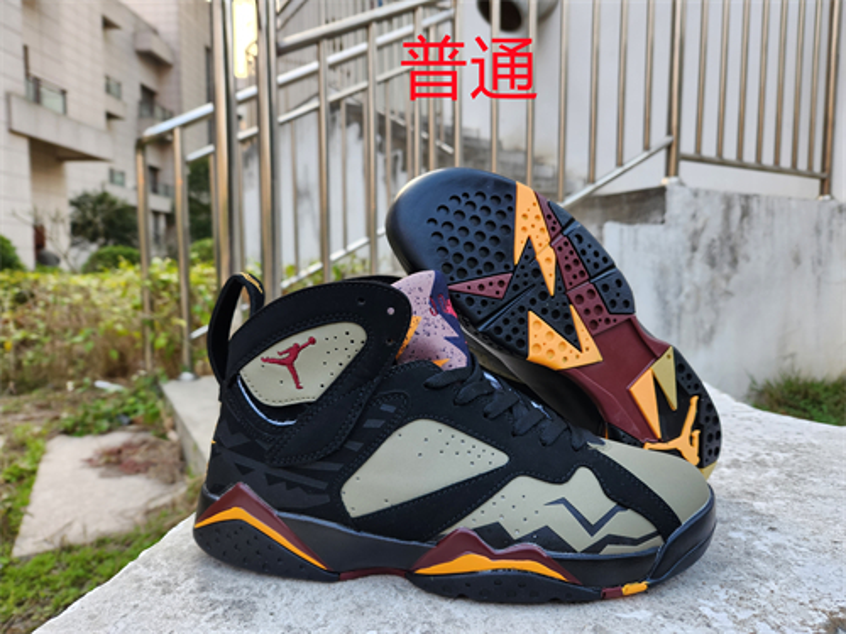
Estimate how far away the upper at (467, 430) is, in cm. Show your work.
Opposite edges: (204, 481), (685, 490)
Actual size parallel to the image plane: about 27.5 cm
Size in pixels = sqrt((685 - 204)^2 + (490 - 481)^2) = 481 px
Focal length: about 560 px
Distance = focal length * actual size / size in pixels = 560 * 27.5 / 481 = 32.0 cm
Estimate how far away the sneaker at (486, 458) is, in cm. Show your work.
Opposite edges: (213, 436), (714, 497)
Actual size parallel to the image plane: about 28.8 cm
Size in pixels = sqrt((714 - 213)^2 + (497 - 436)^2) = 505 px
Distance = focal length * actual size / size in pixels = 560 * 28.8 / 505 = 31.9 cm
